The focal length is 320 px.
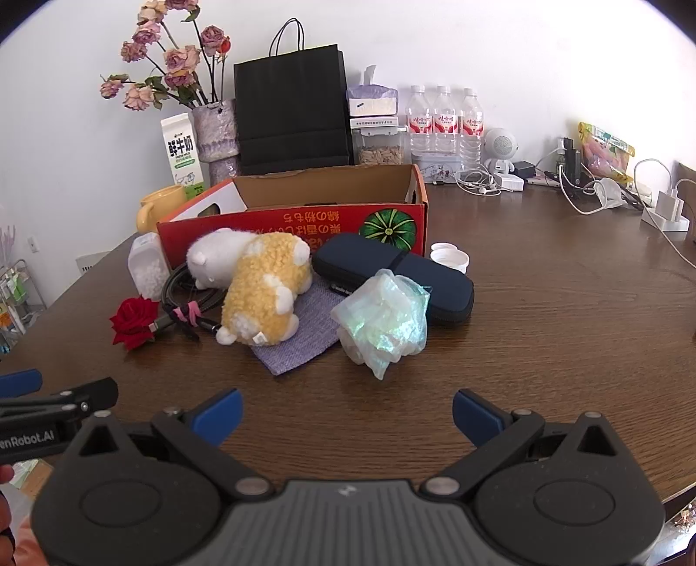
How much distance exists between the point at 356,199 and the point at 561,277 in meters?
0.353

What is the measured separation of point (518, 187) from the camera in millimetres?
595

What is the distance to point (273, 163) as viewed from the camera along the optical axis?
0.681 metres

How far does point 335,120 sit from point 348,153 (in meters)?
0.080

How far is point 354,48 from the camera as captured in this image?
0.582m

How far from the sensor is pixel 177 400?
8.44 inches

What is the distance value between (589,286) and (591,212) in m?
0.342

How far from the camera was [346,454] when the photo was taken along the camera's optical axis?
17.6 centimetres

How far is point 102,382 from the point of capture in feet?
0.501

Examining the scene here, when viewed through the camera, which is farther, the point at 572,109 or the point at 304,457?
the point at 572,109

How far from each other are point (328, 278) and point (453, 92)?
0.654m

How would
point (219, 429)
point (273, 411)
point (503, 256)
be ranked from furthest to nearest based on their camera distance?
point (503, 256) → point (273, 411) → point (219, 429)

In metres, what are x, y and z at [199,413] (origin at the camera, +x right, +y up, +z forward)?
(-0.047, -0.031, 0.091)

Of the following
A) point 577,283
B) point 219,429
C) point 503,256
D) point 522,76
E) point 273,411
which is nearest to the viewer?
point 219,429

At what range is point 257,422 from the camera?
19.8 centimetres

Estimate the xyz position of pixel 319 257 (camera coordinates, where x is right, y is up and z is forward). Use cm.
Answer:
(-2.5, 4.9, 27.4)

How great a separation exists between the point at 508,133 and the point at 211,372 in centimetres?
78.9

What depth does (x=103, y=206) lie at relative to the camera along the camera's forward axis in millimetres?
884

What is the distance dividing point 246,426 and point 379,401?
0.292 feet

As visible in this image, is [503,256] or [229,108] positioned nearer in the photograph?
[503,256]

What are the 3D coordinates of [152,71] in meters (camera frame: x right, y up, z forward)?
(-0.575, 0.710, 0.605)

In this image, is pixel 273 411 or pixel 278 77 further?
pixel 278 77

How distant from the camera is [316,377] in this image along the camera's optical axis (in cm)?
22.7
